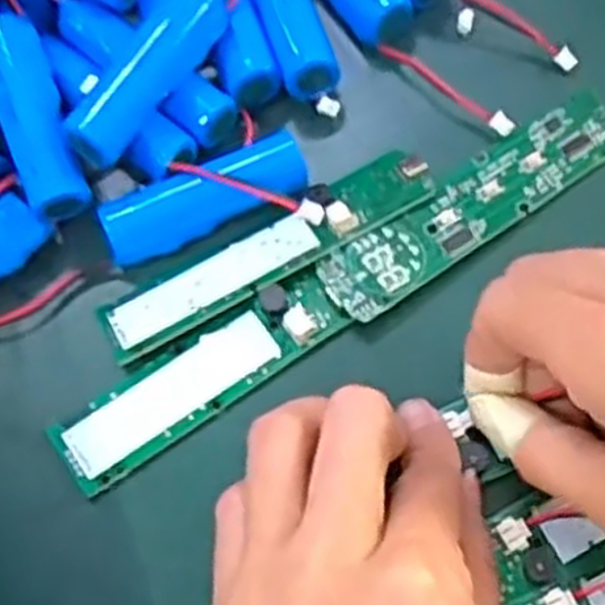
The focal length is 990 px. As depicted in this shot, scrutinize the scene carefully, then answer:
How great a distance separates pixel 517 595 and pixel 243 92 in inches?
7.24

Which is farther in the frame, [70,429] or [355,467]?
[70,429]

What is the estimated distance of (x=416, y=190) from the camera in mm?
326

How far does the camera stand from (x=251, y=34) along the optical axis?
342 millimetres

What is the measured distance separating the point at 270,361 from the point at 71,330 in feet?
0.21

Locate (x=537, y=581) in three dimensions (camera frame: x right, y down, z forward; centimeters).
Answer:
(6.7, 8.0, 27.8)

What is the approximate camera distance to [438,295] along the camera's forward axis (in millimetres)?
321

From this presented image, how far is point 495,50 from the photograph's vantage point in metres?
0.35

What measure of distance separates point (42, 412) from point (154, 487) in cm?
4.3

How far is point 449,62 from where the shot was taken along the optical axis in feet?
1.16

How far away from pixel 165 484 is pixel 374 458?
0.277 ft

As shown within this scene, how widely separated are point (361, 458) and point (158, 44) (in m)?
0.16

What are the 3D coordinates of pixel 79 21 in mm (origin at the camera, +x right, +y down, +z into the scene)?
(-74, -93, 346)

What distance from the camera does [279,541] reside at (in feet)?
0.79

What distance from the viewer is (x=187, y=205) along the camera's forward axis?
329mm

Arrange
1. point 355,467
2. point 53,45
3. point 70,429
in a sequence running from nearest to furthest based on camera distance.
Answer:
point 355,467 → point 70,429 → point 53,45

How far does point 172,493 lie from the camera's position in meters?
0.30

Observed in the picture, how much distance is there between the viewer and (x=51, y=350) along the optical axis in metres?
0.32

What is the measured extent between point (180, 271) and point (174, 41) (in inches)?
2.88

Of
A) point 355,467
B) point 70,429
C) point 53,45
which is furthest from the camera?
point 53,45

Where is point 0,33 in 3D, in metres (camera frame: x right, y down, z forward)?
(-0.096, -0.085, 0.331)

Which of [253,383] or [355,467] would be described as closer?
[355,467]
